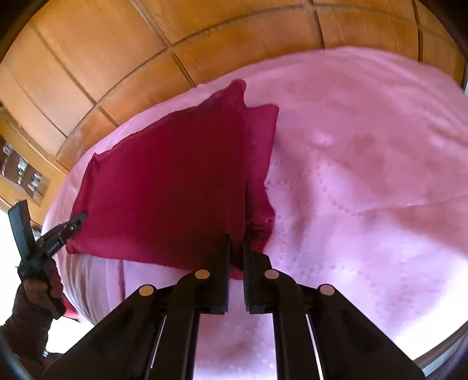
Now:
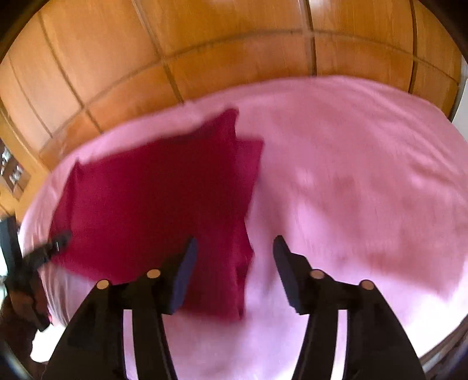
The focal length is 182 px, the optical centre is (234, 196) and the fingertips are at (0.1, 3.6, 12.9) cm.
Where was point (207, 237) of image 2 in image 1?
[224, 202]
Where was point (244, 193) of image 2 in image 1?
[263, 157]
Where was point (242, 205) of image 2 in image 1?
[259, 167]
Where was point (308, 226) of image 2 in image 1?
[332, 184]
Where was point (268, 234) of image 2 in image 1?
[291, 194]
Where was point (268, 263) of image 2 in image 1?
[293, 223]
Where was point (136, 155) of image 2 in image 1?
[149, 135]
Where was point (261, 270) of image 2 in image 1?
[285, 231]
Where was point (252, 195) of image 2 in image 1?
[271, 159]
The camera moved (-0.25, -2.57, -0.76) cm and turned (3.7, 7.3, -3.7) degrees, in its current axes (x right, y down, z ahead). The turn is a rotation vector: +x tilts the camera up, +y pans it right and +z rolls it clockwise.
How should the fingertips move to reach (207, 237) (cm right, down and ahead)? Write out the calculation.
Match in image 1: (224, 202)
Lens distortion: small
Without the rotation = (224, 202) rotated by (-3.7, -7.3, 3.7) degrees = (200, 213)
Disparity in y = 213 − 237 = -24 px
Pixels from centre = 213 − 196 = 17 px
Depth = (focal length × move down − pixels from centre × move ahead) ÷ disparity = (182 × (-2.57) − 17 × (-0.76)) ÷ (-24) = (-467.74 − (-12.92)) ÷ (-24) = -454.82 ÷ (-24) = 19.0 cm
Right of the camera = (x − centre x) × depth ÷ focal length = (207 − 234) × 19.0 ÷ 182 = -2.8 cm
Down from the camera = (y − centre y) × depth ÷ focal length = (237 − 196) × 19.0 ÷ 182 = 4.3 cm
From the fingertips = (right, down, depth) − fingertips = (-2.8, 4.3, 19.0) − (0.1, 3.6, 12.9) = (-2.9, 0.7, 6.1) cm
Is that point where the fingertips would close? no
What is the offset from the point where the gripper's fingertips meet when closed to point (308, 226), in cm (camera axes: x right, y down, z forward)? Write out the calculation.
Match in image 1: (332, 184)
Lens distortion: too large to triangulate
Depth by eye ≈ 17.6 cm
Right of the camera ≈ 7.7 cm
Down from the camera ≈ 3.0 cm
From the fingertips = (right, down, depth) − fingertips = (7.7, 3.0, 17.6) − (0.1, 3.6, 12.9) = (7.6, -0.6, 4.7) cm
Is that point where the fingertips would close? no
